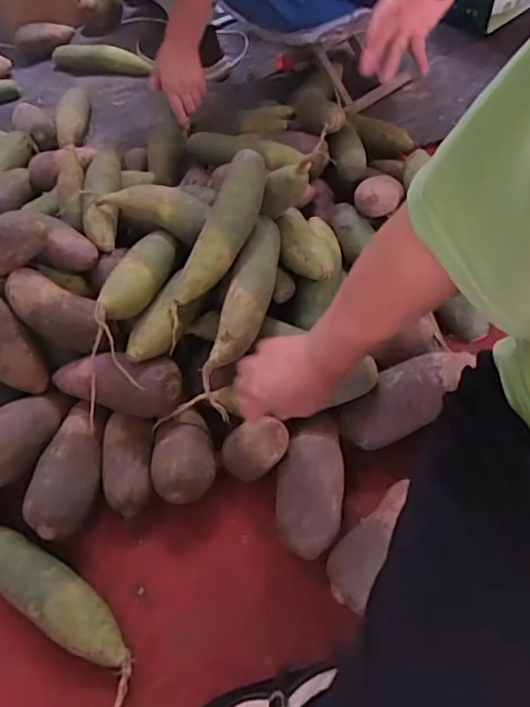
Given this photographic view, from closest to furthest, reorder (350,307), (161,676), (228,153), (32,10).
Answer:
(350,307) < (161,676) < (228,153) < (32,10)

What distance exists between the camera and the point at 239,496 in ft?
2.348

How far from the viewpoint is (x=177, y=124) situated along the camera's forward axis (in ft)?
3.069

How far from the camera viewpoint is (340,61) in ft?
3.929

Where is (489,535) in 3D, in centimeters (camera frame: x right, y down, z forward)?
(13.2, 10.4, 35.2)

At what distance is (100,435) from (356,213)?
470 mm

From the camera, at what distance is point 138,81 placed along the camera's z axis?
3.960 ft

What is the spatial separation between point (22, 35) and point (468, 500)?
1414mm

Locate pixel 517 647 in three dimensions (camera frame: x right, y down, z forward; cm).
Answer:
(13.3, 15.2, 32.4)

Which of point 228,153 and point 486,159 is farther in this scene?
point 228,153

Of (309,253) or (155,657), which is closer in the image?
(155,657)

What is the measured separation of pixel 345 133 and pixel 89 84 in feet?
2.151

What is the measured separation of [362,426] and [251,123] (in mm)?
574

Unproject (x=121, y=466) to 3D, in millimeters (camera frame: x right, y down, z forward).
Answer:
(-172, 131, 686)

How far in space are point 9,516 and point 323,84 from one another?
918 mm

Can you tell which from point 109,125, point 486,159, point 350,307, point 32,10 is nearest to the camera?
point 486,159

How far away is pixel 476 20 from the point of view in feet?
4.098

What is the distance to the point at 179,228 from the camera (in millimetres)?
724

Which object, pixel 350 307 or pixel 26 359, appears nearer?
pixel 350 307

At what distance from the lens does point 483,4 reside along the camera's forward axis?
4.004ft

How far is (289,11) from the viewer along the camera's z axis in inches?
35.08

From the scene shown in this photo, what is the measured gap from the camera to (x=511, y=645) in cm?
32.5

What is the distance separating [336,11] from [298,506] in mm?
808
